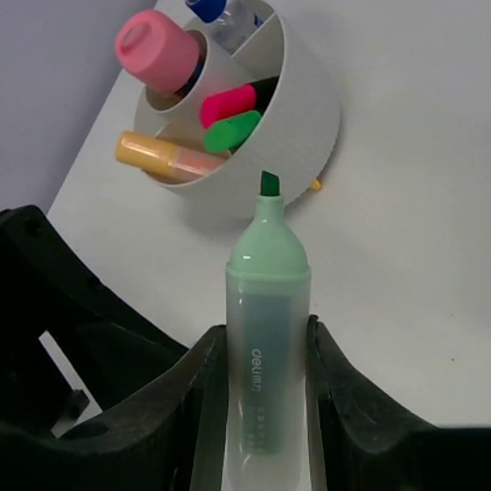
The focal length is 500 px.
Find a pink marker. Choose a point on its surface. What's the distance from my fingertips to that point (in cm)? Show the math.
Where the fingertips would meet: pixel (268, 335), depth: about 14.9 cm
Pink marker: pixel (160, 48), depth: about 29.2 cm
Forward = object depth - fingertip depth = 29.2 - 14.9 = 14.3 cm
Right of the fingertips: about -7.0 cm
Down from the fingertips: about -15.1 cm
Distance = sqrt(forward^2 + right^2 + down^2) = sqrt(14.3^2 + (-7.0)^2 + (-15.1)^2) = 21.9 cm
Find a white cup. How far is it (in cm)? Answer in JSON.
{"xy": [303, 106], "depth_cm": 32.2}
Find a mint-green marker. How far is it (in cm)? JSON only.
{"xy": [266, 261], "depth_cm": 13.0}
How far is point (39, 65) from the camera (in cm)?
57.4
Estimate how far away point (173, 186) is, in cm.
33.9
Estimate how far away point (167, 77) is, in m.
0.31
